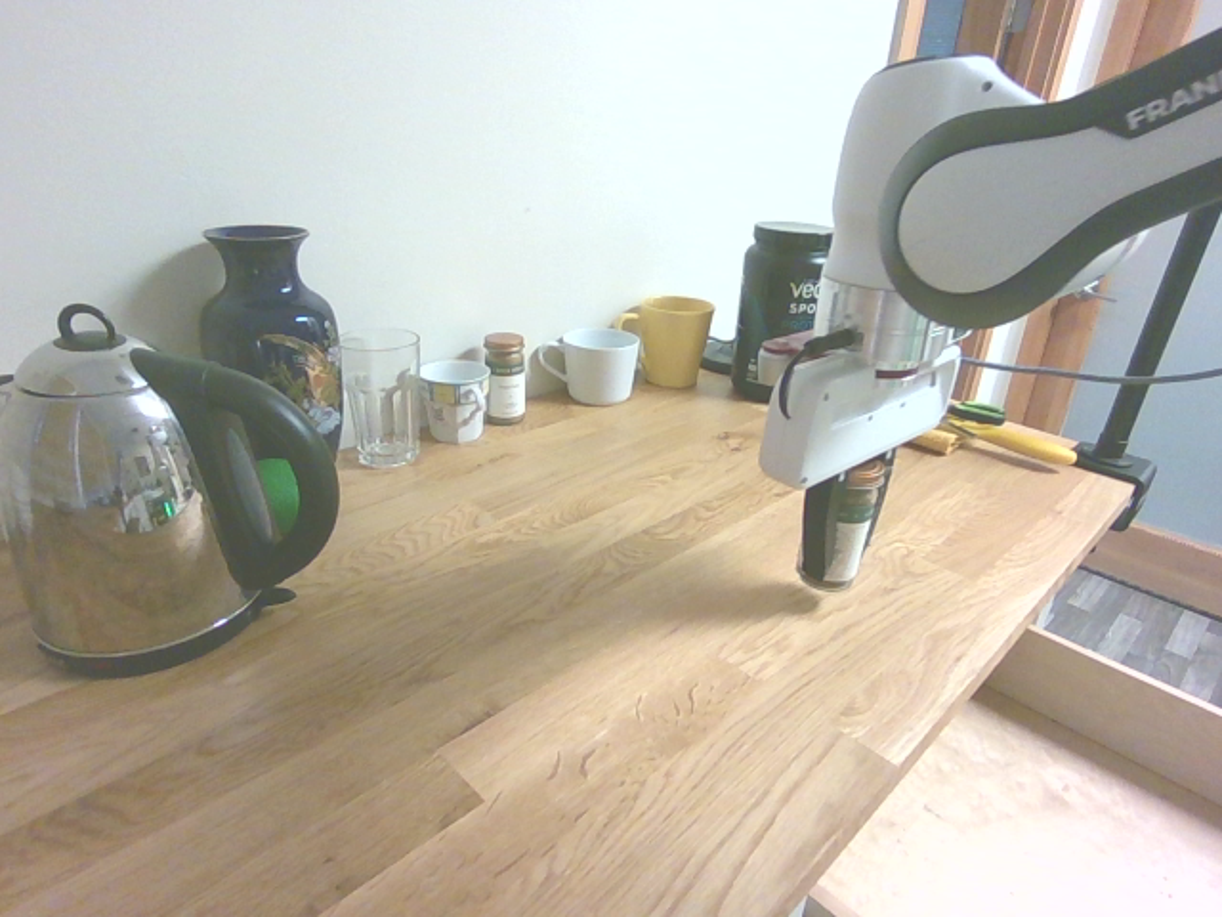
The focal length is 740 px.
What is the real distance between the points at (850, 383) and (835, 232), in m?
0.101
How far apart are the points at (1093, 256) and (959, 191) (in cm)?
6.3
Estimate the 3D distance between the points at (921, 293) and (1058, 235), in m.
0.063
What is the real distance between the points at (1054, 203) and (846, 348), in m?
0.178
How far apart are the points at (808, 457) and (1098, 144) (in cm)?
22.7
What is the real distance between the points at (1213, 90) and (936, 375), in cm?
29.5
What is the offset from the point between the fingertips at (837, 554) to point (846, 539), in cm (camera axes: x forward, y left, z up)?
1.4, -1.2, 1.1
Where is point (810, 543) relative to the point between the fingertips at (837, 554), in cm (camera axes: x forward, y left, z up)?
-2.1, 2.7, 1.2
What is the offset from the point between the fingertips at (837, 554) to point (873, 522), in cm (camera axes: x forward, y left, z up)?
-0.2, -2.8, 2.6
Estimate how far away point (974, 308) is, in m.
0.356
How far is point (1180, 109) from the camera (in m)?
0.288
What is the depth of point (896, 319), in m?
0.470
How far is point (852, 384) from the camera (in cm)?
48.3
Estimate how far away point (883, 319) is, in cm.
47.2
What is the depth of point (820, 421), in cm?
47.2
